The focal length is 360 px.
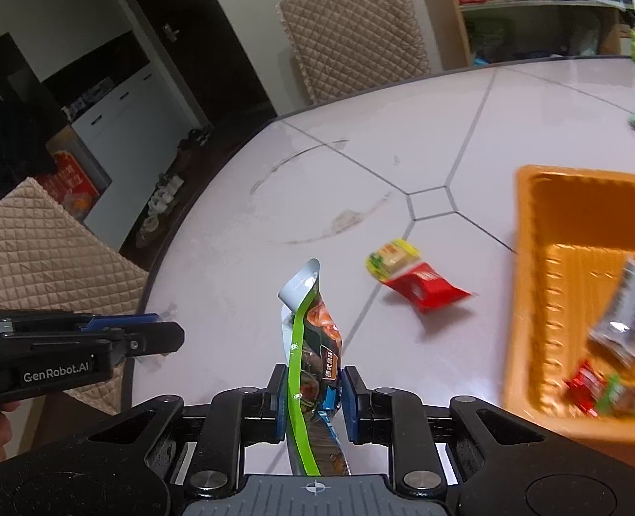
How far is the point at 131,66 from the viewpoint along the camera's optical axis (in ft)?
7.81

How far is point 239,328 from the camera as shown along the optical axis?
1.151 ft

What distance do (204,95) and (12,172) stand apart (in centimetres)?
188.7

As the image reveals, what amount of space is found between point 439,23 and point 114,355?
139.9cm

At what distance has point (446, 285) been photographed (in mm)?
262

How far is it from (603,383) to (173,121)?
127.02 inches

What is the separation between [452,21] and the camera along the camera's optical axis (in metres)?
0.90

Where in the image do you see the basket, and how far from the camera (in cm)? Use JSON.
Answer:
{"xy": [526, 291], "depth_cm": 19.1}

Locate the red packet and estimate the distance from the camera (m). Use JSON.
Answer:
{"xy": [423, 287], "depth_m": 0.264}

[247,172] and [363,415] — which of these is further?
[247,172]

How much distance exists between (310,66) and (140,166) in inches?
68.43

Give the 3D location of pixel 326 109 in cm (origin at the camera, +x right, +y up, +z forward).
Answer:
(1.6, 28.0, 64.5)

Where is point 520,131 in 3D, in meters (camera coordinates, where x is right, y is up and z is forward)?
(0.264, 0.170, 0.404)

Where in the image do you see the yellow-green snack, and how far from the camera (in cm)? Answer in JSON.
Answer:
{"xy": [392, 257], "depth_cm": 32.3}

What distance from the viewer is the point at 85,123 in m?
1.88

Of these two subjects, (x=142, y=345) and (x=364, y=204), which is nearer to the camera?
(x=142, y=345)

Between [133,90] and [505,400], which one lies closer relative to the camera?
[505,400]

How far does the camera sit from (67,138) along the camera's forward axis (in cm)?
179.4

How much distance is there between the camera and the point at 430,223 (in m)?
0.35

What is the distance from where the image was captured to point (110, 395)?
2.640 feet
